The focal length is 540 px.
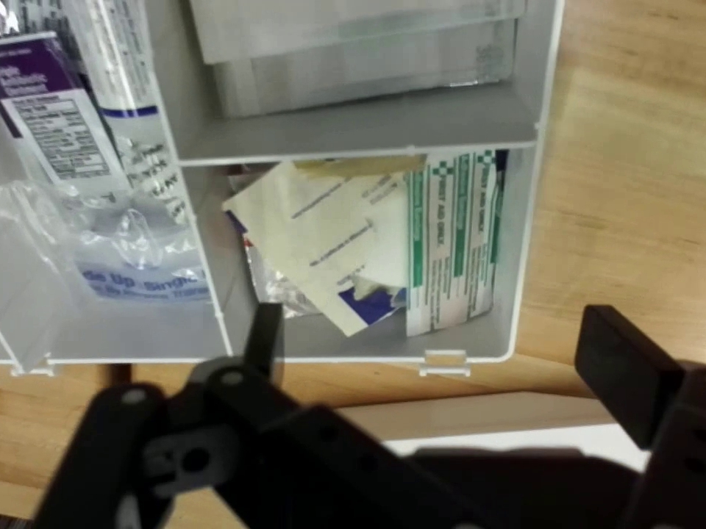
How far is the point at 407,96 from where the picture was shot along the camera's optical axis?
0.587 ft

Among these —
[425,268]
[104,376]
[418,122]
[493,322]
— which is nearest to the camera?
[418,122]

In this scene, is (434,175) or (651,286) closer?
(434,175)

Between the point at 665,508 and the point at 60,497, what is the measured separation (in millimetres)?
86

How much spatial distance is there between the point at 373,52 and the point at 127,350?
0.159m

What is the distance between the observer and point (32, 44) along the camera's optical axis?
0.576 ft

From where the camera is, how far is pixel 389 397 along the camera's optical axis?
29.4 cm

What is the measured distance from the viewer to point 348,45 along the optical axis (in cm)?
16.7

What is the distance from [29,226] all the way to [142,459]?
6.44 inches

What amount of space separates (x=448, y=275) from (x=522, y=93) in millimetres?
68

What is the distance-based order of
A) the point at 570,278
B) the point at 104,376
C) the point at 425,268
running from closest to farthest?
the point at 425,268
the point at 570,278
the point at 104,376

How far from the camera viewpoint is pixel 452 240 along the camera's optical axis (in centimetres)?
19.1

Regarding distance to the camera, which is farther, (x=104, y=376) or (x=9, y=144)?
(x=104, y=376)

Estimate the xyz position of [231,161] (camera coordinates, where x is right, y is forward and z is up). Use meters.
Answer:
(-0.036, 0.159, 0.031)

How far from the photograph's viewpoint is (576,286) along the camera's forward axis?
241 mm

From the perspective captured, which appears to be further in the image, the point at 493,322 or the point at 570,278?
the point at 570,278

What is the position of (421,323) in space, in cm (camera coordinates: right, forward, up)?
(2.7, 21.3, -2.3)

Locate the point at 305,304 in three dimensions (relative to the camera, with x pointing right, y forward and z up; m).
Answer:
(-0.021, 0.232, -0.017)

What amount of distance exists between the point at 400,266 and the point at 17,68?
0.488 feet

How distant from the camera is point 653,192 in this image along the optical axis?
0.698 ft

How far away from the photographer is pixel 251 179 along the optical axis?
0.180 metres

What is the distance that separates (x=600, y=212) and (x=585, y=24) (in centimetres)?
7.4

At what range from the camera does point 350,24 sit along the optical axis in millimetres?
159
